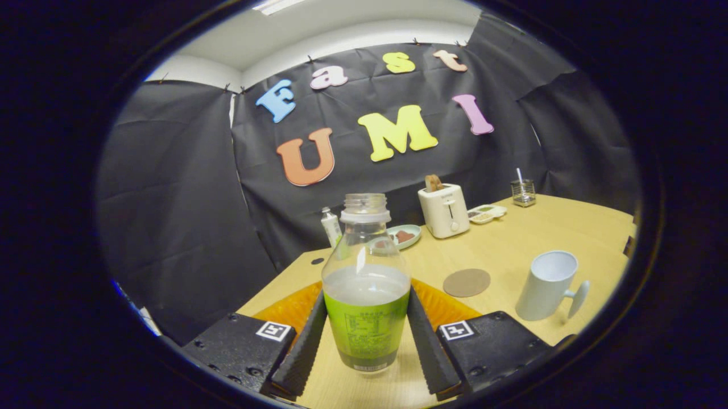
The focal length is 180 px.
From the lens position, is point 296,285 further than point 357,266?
Yes

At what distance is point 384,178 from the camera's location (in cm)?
88.2

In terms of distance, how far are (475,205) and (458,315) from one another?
92.6 cm

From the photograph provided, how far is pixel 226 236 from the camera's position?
0.686 metres

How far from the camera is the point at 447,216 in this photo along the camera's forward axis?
541 mm

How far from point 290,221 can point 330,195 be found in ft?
0.874

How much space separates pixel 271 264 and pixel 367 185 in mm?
744

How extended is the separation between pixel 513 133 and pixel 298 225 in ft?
4.629

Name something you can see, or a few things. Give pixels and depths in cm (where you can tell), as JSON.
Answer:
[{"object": "table", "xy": [512, 244], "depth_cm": 35.4}, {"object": "orange mat", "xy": [287, 309], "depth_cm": 9.0}, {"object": "uncapped clear bottle", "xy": [366, 295]}, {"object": "white cup", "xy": [546, 287]}, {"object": "round brown coaster", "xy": [466, 282], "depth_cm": 29.3}, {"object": "white toaster", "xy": [443, 210], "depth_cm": 54.2}]

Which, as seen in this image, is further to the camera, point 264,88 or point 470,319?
point 264,88

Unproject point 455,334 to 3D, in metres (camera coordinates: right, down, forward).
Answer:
(0.040, 0.067, 0.057)

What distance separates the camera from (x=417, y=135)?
0.847 meters

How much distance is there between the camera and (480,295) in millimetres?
238

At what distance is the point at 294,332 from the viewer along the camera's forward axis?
67 mm

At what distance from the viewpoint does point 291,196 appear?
902 mm

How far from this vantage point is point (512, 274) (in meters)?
0.250

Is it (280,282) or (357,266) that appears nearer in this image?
(357,266)

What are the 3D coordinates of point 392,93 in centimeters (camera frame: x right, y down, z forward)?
(12.9, -74.2, 83.1)
